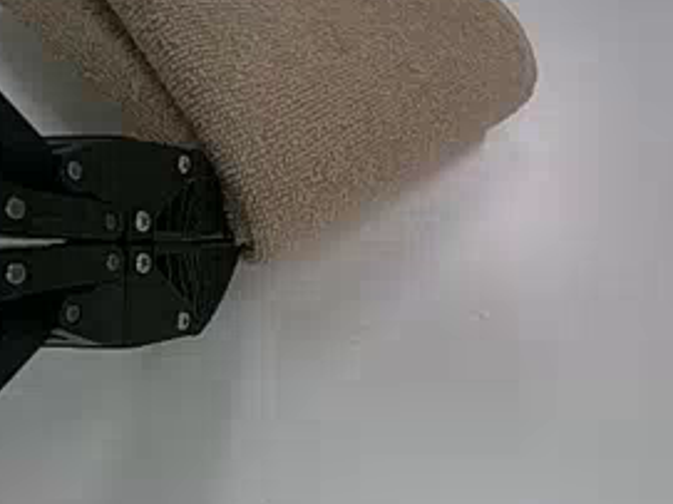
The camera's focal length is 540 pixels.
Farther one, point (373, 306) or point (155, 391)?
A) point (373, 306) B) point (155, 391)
A
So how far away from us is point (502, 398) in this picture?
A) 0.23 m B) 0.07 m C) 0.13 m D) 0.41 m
A
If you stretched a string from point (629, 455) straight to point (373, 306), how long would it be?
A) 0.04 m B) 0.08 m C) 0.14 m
C
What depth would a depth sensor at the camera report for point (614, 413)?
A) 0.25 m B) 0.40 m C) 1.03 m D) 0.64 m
A
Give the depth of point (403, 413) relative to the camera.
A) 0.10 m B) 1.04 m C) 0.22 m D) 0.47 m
C
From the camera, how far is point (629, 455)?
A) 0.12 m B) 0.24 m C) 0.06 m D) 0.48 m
B
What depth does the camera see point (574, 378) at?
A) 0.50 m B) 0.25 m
B
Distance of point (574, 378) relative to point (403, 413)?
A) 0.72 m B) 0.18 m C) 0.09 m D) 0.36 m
C
